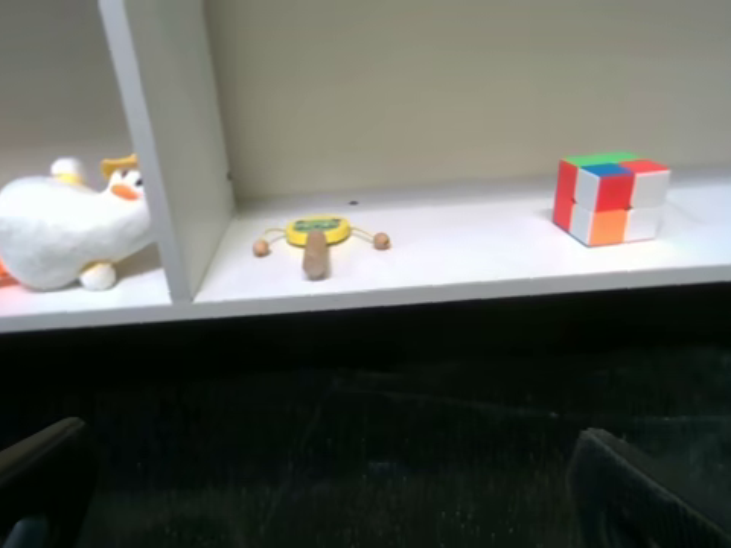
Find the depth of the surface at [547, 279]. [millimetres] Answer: 320
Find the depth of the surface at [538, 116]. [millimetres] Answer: 455
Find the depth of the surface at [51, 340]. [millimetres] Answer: 435
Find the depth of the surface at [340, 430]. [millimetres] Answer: 328
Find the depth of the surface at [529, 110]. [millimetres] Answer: 451
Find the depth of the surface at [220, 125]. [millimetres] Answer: 426
